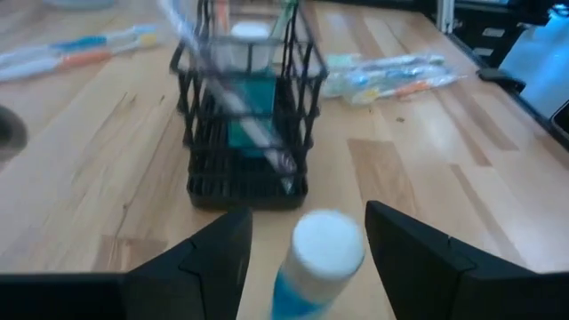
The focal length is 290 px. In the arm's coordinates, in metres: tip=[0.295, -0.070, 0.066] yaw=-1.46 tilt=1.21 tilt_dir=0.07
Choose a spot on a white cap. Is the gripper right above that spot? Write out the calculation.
White cap: at (329, 250)
Spot straight below the gripper: (290, 301)
Error right in the picture: about 0.002 m
Error up in the picture: about -0.021 m (as if seen from straight overhead; perspective puts the point's pixel above the landing spot)
Picture right, in the arm's axes = (cos(yaw), sin(yaw)) = (cos(-1.46), sin(-1.46)) = (0.111, -0.994)
Picture up, in the arm's axes = (-sin(yaw), cos(yaw)) = (0.994, 0.111)
Move = error right * picture right + error up * picture up = 0.002 * (0.111, -0.994) + (-0.021) * (0.994, 0.111) = (-0.021, -0.004) m
New position = tip + move = (0.295, -0.070) + (-0.021, -0.004) = (0.274, -0.074) m
Distance to move = sqrt((-0.021)^2 + (-0.004)^2) = 0.021 m
Lined up (within 0.02 m)? 0.021 >= 0.02, so no
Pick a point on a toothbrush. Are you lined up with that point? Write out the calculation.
Toothbrush: at (52, 63)
Spot straight below the gripper: (290, 301)
Error right in the picture: about -0.255 m
Error up in the picture: about 0.226 m
Picture right, in the arm's axes = (cos(yaw), sin(yaw)) = (cos(-1.46), sin(-1.46)) = (0.111, -0.994)
Picture up, in the arm's axes = (-sin(yaw), cos(yaw)) = (0.994, 0.111)
Move = error right * picture right + error up * picture up = -0.255 * (0.111, -0.994) + 0.226 * (0.994, 0.111) = (0.196, 0.279) m
New position = tip + move = (0.295, -0.070) + (0.196, 0.279) = (0.491, 0.209) m
Distance to move = sqrt(0.196^2 + 0.279^2) = 0.341 m
Lined up (within 0.02 m)? 0.341 >= 0.02, so no
